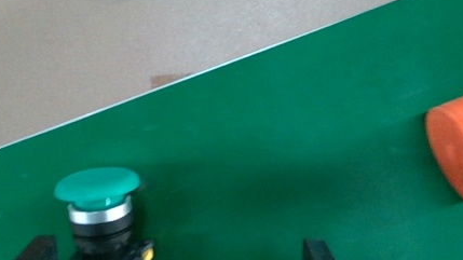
**Suppose someone pokes the green-capped button at pixel column 104, row 243 so it slides left in the picture; does it go away from the centre or toward the centre of the frame?**
away from the centre

**To pass between the dark-green belt at pixel column 295, row 151 and the green-capped button at pixel column 104, row 243 without going around either, which side of the dark-green belt at pixel column 295, row 151 should the fingers skim past, right or left?**
left

